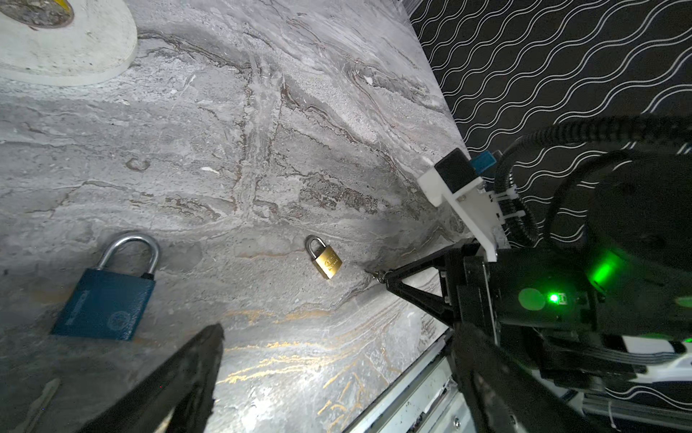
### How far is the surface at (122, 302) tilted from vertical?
89°

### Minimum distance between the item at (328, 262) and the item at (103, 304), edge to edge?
12 centimeters

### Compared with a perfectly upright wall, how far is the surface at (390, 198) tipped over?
90°

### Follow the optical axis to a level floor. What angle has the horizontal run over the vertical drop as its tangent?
42°

